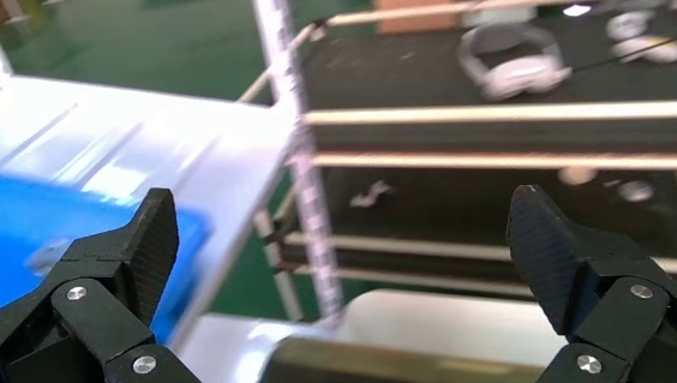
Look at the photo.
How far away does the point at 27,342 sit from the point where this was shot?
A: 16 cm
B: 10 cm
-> B: 10 cm
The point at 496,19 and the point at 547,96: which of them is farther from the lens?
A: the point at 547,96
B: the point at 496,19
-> B: the point at 496,19
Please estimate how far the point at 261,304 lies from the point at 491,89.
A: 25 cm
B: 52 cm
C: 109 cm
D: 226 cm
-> C: 109 cm
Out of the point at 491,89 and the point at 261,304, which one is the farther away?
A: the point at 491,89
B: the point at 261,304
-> B: the point at 261,304
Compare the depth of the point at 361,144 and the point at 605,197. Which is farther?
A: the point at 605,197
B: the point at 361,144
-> A: the point at 605,197
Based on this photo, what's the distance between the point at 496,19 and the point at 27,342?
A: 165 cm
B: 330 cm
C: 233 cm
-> A: 165 cm
